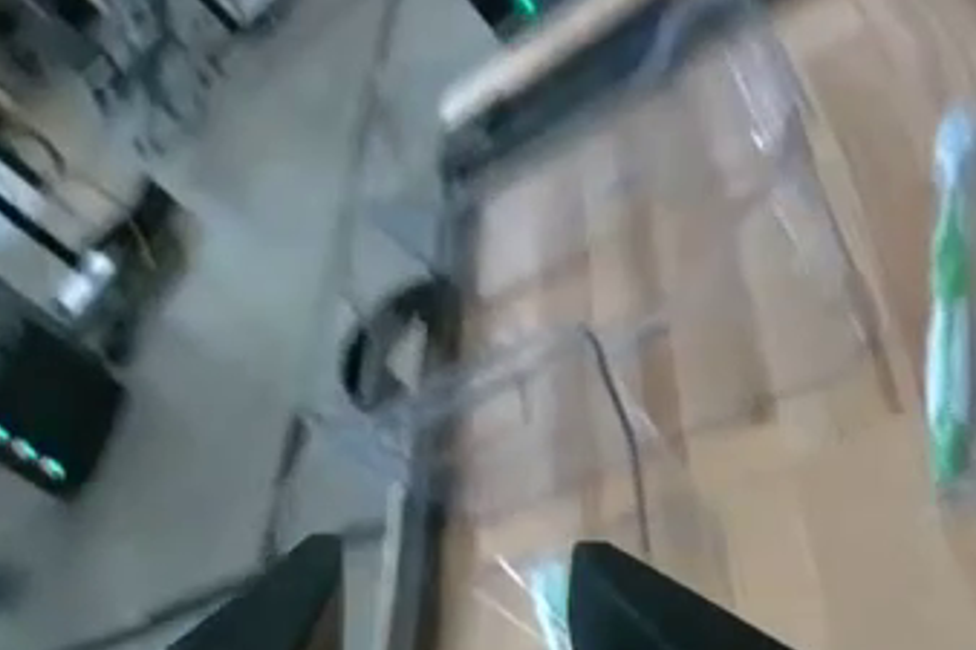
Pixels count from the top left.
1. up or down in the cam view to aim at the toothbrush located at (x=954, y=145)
up
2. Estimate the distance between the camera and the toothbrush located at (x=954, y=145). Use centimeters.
40.0
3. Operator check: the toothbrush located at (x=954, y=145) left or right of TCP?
right
